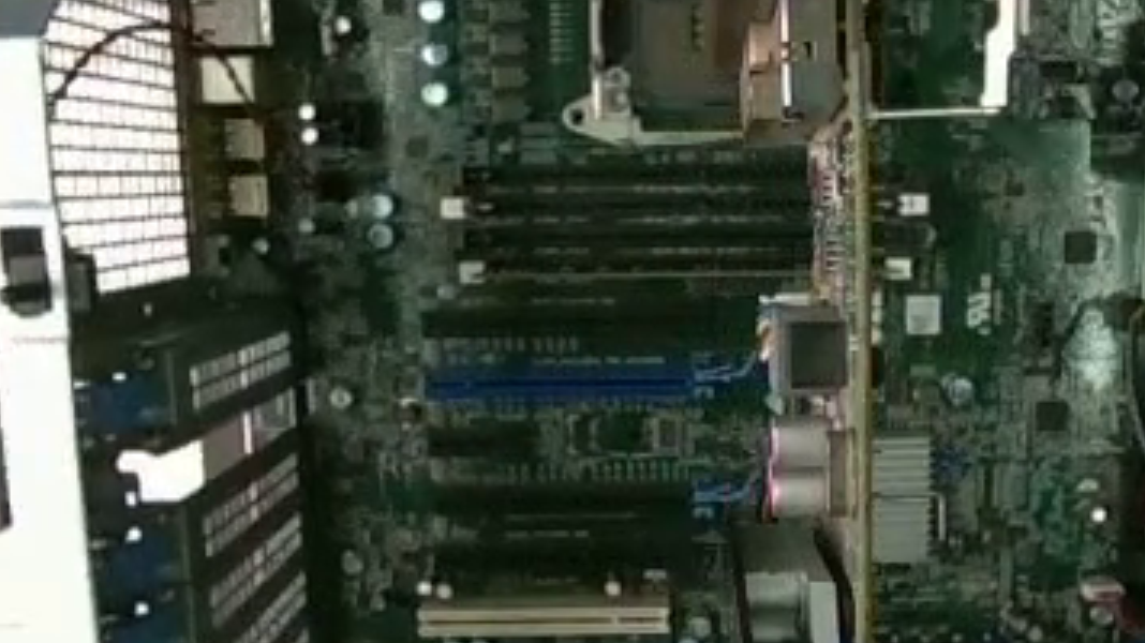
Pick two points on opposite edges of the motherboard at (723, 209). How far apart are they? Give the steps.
Actual span ≈ 30.1 cm
Endpoints: (223, 245), (1134, 180)
Span in pixels = √((1134 − 223)² + (245 − 180)²) = 913 px
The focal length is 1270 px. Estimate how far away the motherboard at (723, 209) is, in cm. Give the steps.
Distance = focal length × actual span / span in pixels = 1270 × 30.1 / 913 = 41.9 cm
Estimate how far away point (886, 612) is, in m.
0.451
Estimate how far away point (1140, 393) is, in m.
0.448
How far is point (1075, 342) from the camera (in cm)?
43.5
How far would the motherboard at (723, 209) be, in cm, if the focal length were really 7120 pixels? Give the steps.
Distance = focal length × actual span / span in pixels = 7120 × 30.1 / 913 = 234.7 cm
